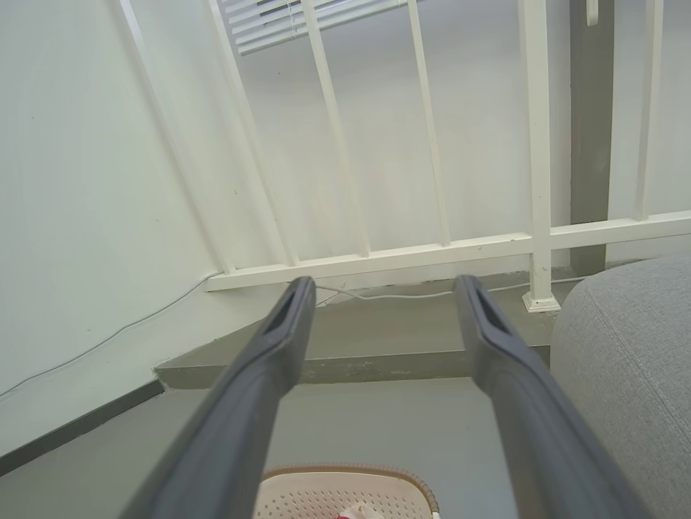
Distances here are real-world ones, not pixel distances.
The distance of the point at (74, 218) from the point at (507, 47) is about 106.2cm.
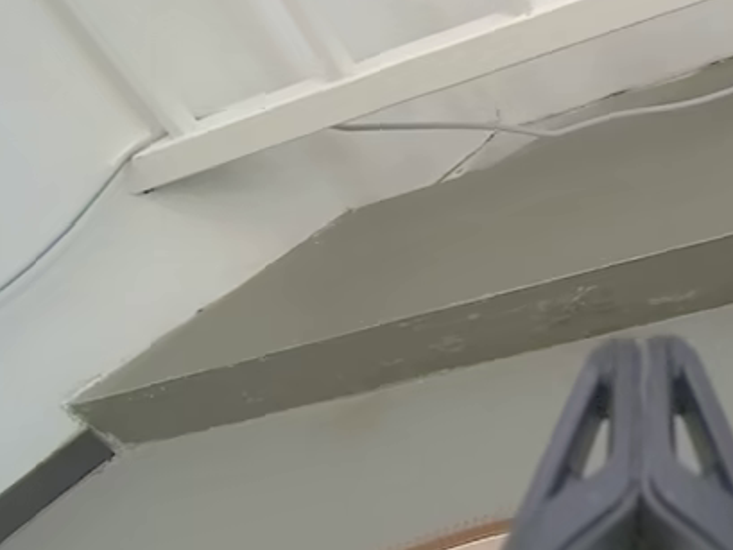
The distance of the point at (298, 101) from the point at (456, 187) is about 22.0cm.
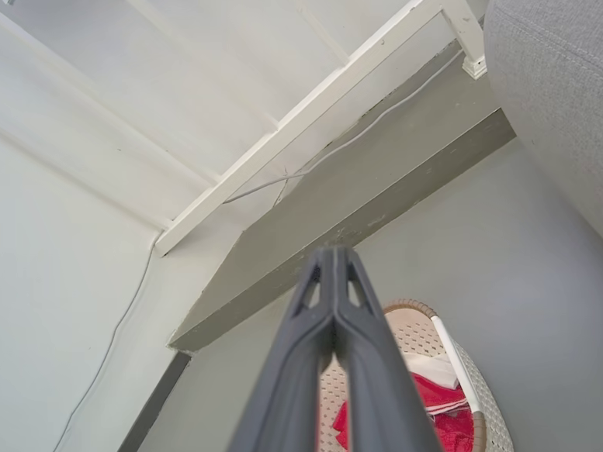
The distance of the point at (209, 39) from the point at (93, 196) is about 45.7cm.
